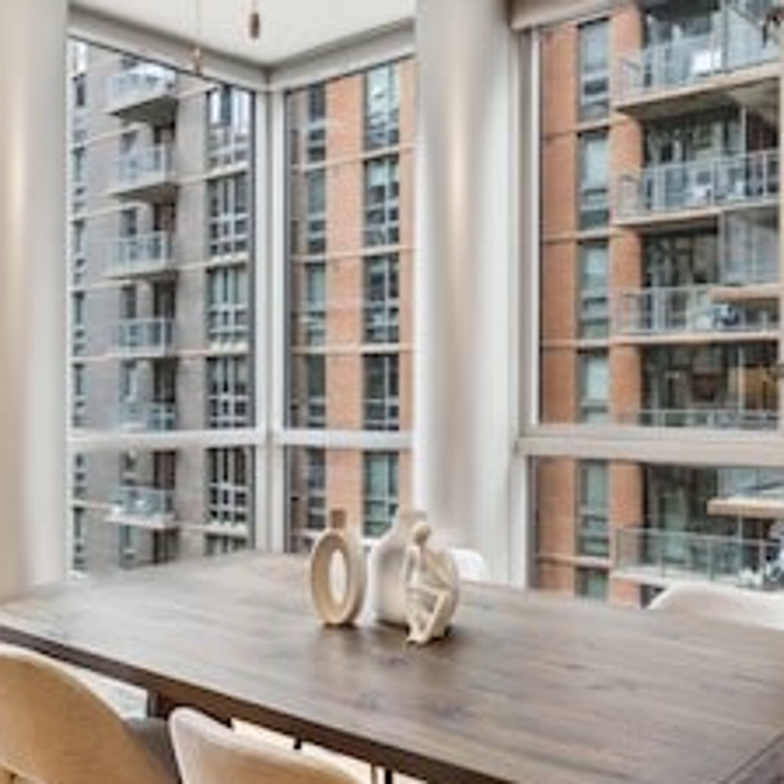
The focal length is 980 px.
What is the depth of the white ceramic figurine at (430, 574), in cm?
216.6
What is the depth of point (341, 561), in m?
2.252
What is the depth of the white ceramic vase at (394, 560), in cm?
228.3
